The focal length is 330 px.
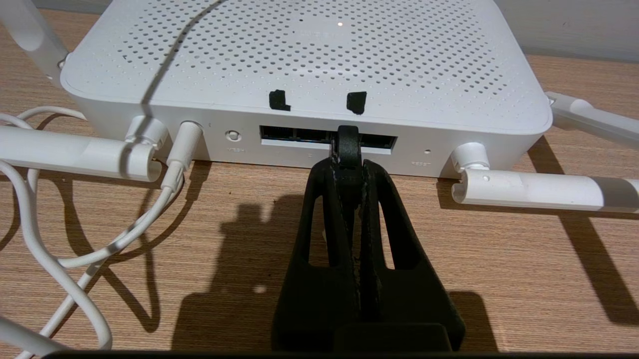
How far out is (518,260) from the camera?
15.2 centimetres

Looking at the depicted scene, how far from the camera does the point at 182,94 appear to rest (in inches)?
5.38

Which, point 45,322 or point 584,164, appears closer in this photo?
point 45,322

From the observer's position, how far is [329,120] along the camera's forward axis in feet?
0.45

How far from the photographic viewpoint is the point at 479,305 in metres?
0.14

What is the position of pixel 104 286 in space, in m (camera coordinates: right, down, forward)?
(-0.089, 0.043, 0.135)

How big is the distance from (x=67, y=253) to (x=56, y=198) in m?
0.03

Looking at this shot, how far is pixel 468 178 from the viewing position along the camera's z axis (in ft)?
0.44

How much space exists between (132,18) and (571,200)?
22.0cm

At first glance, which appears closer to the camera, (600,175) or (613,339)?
(613,339)

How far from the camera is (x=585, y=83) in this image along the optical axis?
0.792ft

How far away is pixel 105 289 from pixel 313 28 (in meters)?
0.15

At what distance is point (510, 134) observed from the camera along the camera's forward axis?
0.14m

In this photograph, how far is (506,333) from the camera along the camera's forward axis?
134 millimetres

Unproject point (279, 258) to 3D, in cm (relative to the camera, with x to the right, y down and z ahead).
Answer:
(-1.7, 3.3, 14.6)

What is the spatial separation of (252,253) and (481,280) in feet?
0.34
